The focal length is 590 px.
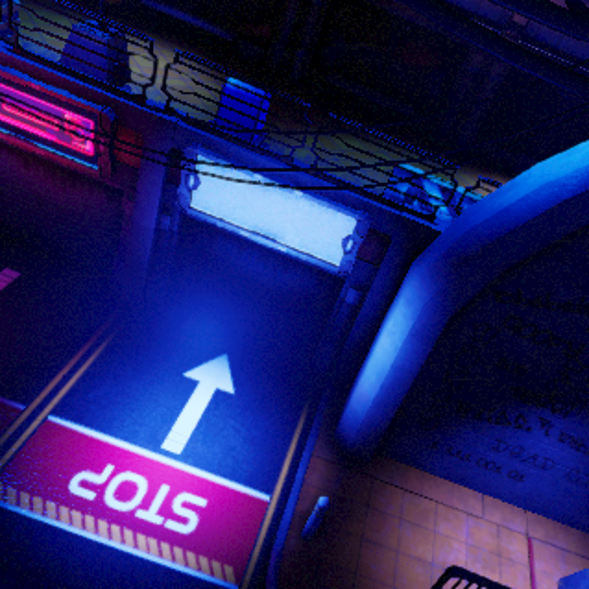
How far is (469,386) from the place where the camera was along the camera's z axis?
11057 millimetres

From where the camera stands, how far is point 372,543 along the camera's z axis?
11.0 metres

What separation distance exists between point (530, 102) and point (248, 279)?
9.08 metres

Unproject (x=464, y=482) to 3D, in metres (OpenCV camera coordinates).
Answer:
(3.71, 4.06, 12.51)

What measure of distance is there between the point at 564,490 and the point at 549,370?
10.7 feet

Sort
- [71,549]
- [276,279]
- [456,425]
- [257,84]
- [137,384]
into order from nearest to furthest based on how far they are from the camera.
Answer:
[71,549], [257,84], [456,425], [137,384], [276,279]

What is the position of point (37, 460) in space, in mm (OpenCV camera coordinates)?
(-4315, 2835, 10949)

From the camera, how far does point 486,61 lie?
14.7 m

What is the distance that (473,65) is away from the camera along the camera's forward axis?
1475 centimetres

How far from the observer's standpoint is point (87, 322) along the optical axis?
13736 millimetres

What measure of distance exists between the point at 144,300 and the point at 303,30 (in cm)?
817

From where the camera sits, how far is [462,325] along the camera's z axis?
1036 cm

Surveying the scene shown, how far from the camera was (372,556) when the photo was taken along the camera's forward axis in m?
10.8

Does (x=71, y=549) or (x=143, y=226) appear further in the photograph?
(x=143, y=226)

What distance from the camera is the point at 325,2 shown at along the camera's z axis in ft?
49.5

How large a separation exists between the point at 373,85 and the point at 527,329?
9195 millimetres

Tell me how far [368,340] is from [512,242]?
491cm

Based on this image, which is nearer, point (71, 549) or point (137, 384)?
point (71, 549)

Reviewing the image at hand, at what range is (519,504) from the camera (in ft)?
40.9

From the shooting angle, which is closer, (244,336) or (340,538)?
(340,538)

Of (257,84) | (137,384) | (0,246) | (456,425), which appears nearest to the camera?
(257,84)

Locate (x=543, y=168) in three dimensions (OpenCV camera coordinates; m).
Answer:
(4.03, -2.03, 9.00)

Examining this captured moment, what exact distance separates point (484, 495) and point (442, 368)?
11.8 feet
